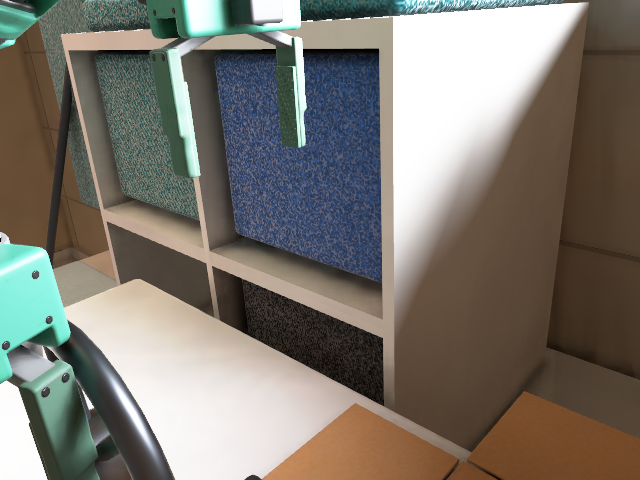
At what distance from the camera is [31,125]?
9.838 ft

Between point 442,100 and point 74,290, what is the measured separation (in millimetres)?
1293

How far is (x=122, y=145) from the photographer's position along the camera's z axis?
3.672ft

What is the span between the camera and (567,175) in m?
1.04

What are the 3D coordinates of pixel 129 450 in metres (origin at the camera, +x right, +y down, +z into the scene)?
(-0.092, 0.102, 0.261)

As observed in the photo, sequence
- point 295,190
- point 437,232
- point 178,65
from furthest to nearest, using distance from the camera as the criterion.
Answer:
point 295,190
point 437,232
point 178,65

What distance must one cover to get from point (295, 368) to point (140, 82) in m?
0.61

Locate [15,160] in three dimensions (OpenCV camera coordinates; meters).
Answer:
(-1.684, -0.440, 2.979)

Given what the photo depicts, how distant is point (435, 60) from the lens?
620 millimetres

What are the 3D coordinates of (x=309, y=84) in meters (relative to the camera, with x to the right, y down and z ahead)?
(-0.014, -0.204, 0.708)

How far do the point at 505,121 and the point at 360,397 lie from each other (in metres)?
0.45

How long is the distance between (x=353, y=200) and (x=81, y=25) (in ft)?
3.47

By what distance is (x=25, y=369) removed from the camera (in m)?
0.26

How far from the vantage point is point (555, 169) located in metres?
0.99

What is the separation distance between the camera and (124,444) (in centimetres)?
26.1

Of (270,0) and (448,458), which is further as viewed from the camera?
(448,458)

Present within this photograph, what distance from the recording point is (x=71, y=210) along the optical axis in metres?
3.16

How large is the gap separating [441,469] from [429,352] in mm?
250

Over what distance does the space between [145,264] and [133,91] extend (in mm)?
445

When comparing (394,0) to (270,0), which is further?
(394,0)

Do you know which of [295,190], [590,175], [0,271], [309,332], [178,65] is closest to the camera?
[0,271]

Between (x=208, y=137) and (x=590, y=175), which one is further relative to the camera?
(x=590, y=175)

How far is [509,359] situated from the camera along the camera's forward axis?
1.03 metres
